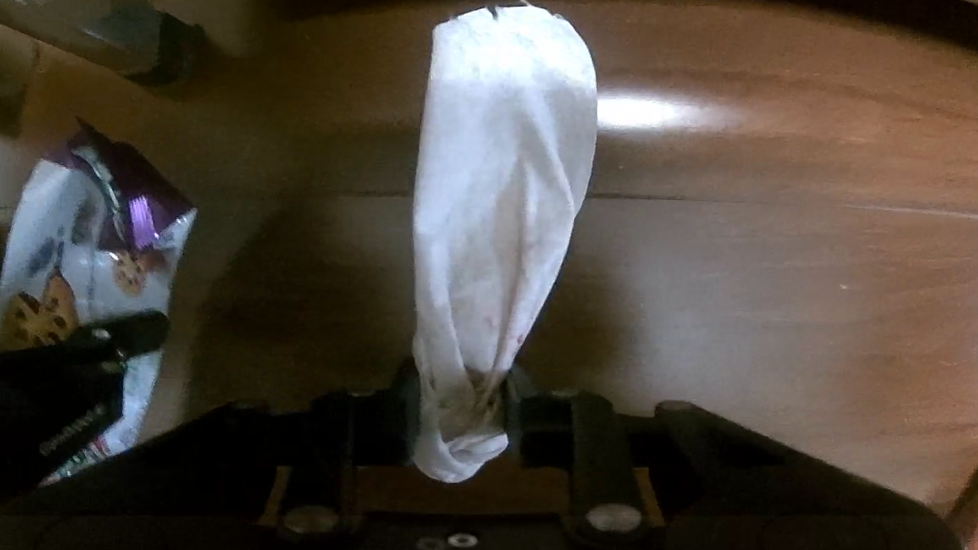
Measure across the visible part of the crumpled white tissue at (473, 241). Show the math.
True size ≈ 3.8 cm
Edges: (413, 234), (566, 252)
Apparent size = √((566 − 413)² + (252 − 234)²) = 154 px
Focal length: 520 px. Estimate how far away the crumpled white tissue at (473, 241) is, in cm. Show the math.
Distance from the camera = focal length × true size ÷ apparent size = 520 × 3.8 ÷ 154 = 12.8 cm
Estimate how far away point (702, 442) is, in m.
0.07
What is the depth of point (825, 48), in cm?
17.4
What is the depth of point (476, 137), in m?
0.12
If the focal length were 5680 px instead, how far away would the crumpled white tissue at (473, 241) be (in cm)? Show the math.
Distance from the camera = focal length × true size ÷ apparent size = 5680 × 3.8 ÷ 154 = 140.2 cm
